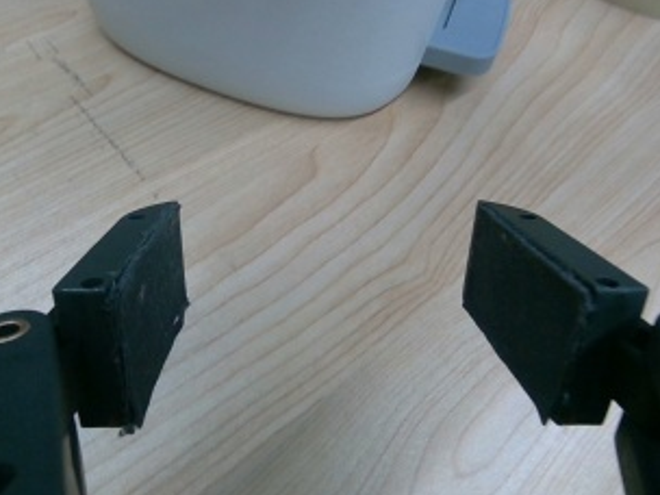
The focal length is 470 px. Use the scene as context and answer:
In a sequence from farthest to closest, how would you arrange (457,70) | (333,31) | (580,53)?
(580,53) → (457,70) → (333,31)

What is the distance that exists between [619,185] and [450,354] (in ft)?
0.43

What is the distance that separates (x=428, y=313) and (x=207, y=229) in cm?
9.1

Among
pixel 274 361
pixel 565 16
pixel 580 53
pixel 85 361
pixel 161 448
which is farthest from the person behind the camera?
pixel 565 16

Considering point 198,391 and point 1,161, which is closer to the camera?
point 198,391

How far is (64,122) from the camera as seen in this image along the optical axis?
0.20 m

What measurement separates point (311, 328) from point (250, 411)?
1.40 inches

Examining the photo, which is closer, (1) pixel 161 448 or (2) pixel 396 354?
(1) pixel 161 448

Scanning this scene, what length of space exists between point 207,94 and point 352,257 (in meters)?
0.11

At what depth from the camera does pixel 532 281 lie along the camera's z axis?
8.8 cm

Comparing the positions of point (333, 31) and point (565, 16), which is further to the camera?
point (565, 16)

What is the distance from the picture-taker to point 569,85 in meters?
0.27

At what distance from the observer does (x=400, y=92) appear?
23.1 cm

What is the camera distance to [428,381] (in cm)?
16.5

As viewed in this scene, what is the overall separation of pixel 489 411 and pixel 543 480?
0.03 m

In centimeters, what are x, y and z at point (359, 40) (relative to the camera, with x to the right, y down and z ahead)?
(1.1, -8.3, 18.8)

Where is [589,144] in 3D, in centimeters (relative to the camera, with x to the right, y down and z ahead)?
(12.9, -5.2, 24.5)

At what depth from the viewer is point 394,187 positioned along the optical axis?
209mm

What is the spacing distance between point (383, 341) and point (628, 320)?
3.95 inches

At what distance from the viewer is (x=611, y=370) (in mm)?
80

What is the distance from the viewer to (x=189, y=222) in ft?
0.60

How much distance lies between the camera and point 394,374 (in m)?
0.16

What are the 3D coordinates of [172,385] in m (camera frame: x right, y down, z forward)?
(-0.052, 0.045, 0.150)
